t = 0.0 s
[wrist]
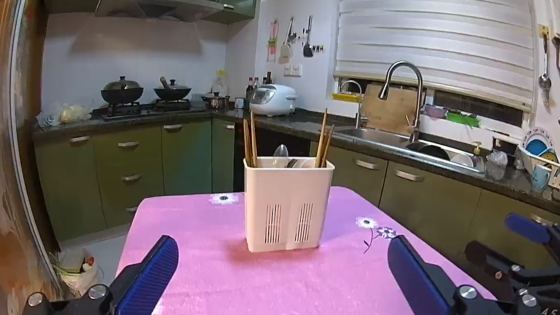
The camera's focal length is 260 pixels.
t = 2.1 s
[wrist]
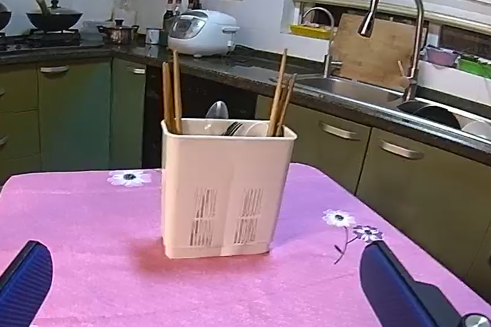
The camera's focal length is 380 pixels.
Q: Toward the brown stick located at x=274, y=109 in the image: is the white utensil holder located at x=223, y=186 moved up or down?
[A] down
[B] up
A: [B] up
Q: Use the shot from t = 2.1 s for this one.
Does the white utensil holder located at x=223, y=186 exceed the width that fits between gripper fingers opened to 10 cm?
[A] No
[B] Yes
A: [B] Yes
